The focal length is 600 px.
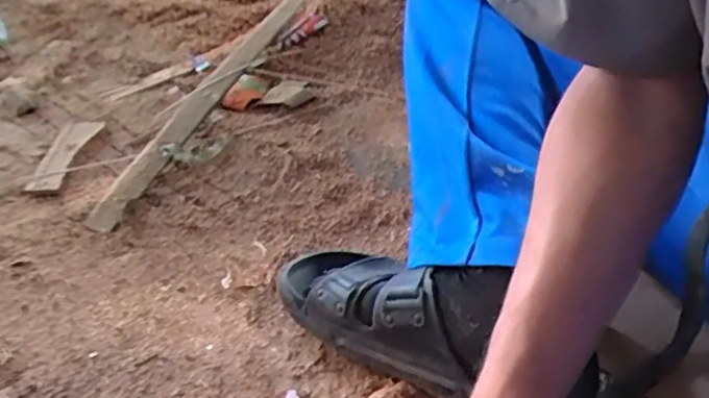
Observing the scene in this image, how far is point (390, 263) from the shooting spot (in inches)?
20.93

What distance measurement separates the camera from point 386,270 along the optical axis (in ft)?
1.673

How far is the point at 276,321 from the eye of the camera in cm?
54.5

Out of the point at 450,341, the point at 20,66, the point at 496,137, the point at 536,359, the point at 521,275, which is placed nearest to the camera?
the point at 536,359

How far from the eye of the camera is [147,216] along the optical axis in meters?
0.642

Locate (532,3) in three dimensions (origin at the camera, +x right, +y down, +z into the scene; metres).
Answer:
(0.103, -0.113, 0.349)

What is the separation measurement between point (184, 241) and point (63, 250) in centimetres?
11.7

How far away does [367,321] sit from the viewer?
1.558ft

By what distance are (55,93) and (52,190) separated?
9.67 inches

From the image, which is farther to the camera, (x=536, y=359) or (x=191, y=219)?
(x=191, y=219)

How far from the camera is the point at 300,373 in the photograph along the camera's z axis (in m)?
0.498

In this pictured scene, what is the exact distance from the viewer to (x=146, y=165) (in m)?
0.685

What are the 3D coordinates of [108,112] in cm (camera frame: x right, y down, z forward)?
(-32.8, -11.6, 80.5)

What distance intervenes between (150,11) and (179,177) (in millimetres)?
401

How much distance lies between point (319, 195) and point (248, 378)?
240mm

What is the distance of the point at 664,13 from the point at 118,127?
65.5cm

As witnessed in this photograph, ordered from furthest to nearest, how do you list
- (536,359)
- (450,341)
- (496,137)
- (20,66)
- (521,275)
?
(20,66)
(496,137)
(450,341)
(521,275)
(536,359)

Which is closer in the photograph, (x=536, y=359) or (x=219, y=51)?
(x=536, y=359)

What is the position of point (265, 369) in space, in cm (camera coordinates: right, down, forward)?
(-7.4, 14.1, 49.8)

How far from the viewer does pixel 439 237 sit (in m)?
0.483

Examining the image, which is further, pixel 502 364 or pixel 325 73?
pixel 325 73

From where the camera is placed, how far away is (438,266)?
0.464m

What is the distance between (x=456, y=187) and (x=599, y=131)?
164mm
